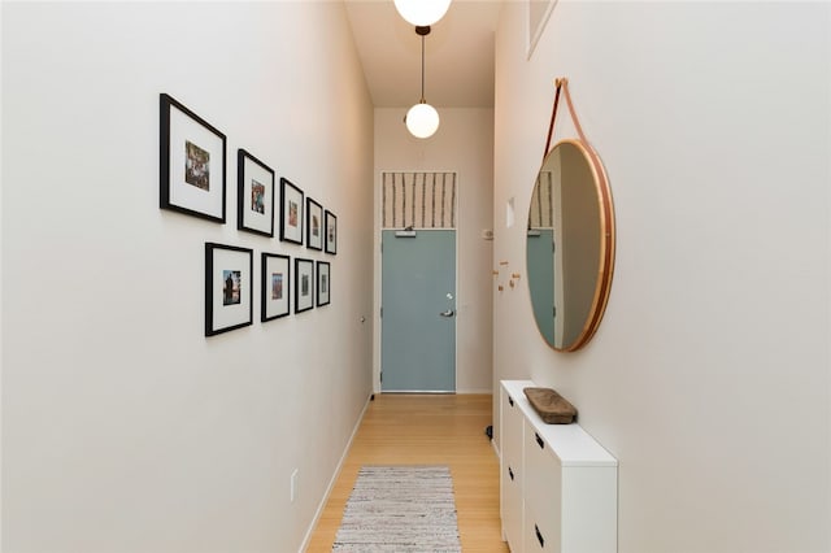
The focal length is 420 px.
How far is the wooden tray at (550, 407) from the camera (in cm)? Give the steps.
Opposite edges: (527, 387), (571, 424)
True span ≈ 21.6 cm
Span in the image = √((571 − 527)² + (424 − 387)²) = 57 px
Depth = focal length × true span ÷ span in the image = 420 × 21.6 ÷ 57 = 159.2 cm
